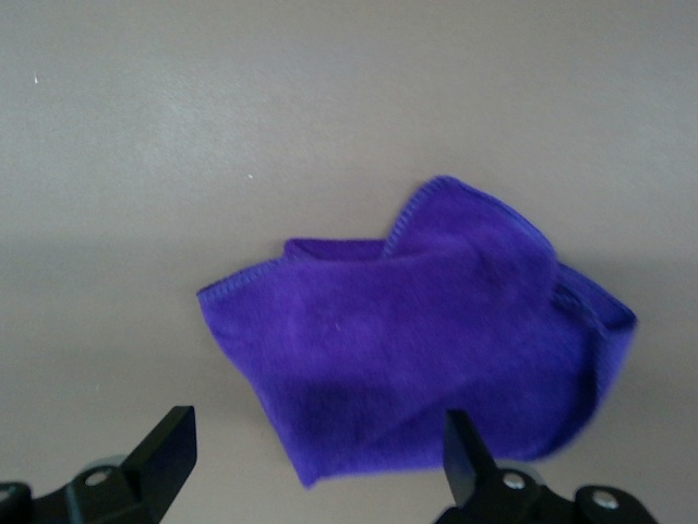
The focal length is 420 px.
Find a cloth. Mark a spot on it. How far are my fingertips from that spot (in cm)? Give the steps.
Where the fingertips would meet: pixel (323, 417), depth ≈ 16.4 cm
Cloth: pixel (420, 344), depth ≈ 19.4 cm
Forward = object depth - fingertip depth = 19.4 - 16.4 = 3.0 cm
Right of the fingertips ≈ 4.2 cm
Down from the fingertips ≈ -2.3 cm
Total distance = √(forward² + right² + down²) = √(3.0² + 4.2² + (-2.3)²) = 5.7 cm
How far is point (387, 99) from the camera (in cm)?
21.3
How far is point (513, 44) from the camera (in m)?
0.20
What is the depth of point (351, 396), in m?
0.20
